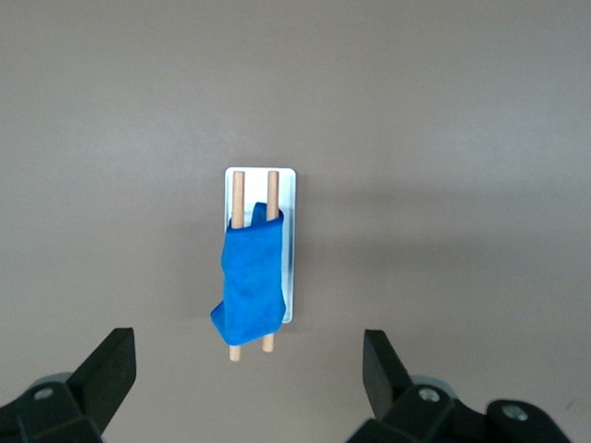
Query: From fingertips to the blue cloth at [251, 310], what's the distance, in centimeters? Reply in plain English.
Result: Straight-line range from the fingertips to the blue cloth at [251, 310]: 33.1 cm.
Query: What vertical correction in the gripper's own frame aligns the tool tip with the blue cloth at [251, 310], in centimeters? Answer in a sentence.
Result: The TCP, moving up or down in the end effector's frame to center on the blue cloth at [251, 310], needs to go 9.6 cm down.
